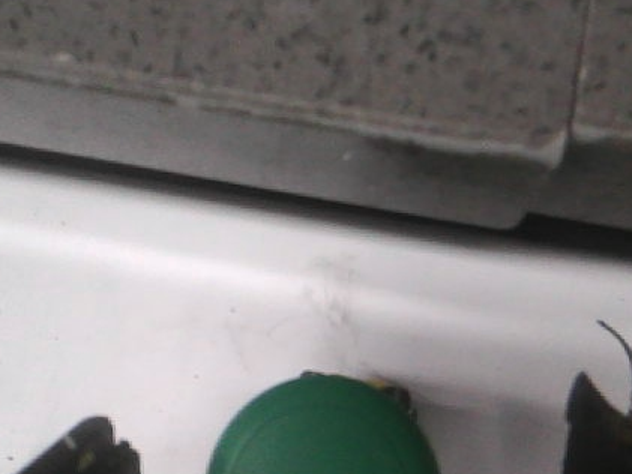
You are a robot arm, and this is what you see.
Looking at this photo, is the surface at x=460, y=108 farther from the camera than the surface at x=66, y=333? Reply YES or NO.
NO.
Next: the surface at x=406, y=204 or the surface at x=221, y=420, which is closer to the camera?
The surface at x=406, y=204.
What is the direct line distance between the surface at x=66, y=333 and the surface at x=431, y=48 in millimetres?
About 135 mm.
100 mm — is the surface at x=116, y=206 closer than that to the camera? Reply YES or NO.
NO.
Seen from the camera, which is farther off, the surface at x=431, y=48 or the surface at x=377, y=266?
The surface at x=377, y=266.
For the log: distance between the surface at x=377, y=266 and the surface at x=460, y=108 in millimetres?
About 95 mm.
